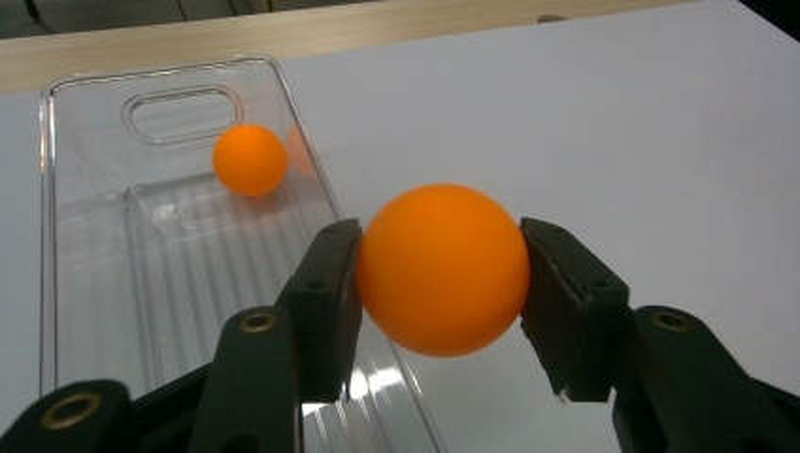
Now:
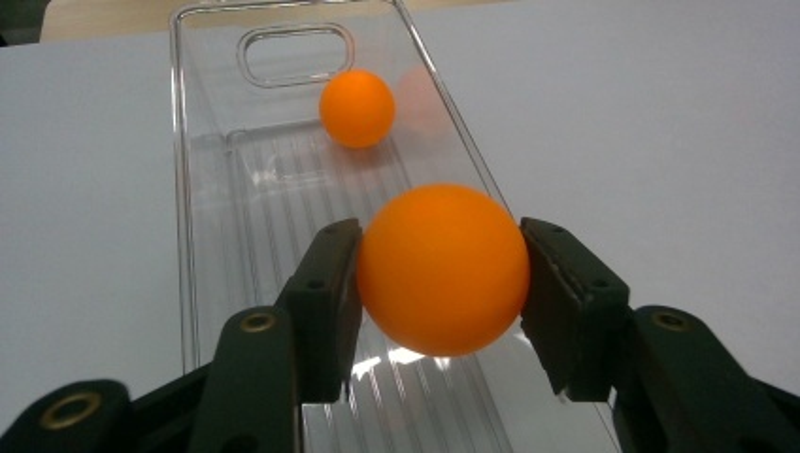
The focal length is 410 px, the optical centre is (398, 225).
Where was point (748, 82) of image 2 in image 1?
[611, 109]
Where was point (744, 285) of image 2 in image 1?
hidden
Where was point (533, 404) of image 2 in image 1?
[417, 422]
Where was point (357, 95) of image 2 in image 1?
[246, 149]
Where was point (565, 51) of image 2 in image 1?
[454, 89]
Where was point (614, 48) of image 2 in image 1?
[498, 83]
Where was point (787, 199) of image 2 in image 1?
[641, 211]
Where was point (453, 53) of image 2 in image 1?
[350, 96]
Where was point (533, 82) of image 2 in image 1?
[424, 119]
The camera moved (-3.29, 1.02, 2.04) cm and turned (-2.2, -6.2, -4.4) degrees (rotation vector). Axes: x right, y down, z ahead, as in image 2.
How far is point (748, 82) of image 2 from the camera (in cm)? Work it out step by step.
Same point in image 1: (611, 109)
Lens distortion: small
Corrected for the turn = (611, 109) rotated by (2.2, 6.2, 4.4) degrees = (684, 103)
Disparity in x = 684 − 748 = -64 px
Pixels from centre = 684 − 398 = 286 px
Depth = (focal length × move right − pixels from centre × move ahead) ÷ disparity = (410 × (-3.29) − 286 × 2.04) ÷ (-64) = (-1348.9 − 583.44) ÷ (-64) = -1932.34 ÷ (-64) = 30.2 cm
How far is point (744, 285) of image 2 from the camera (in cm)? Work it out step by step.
Same point in image 1: hidden, so can't triangulate
Depth by eye ≈ 20.9 cm
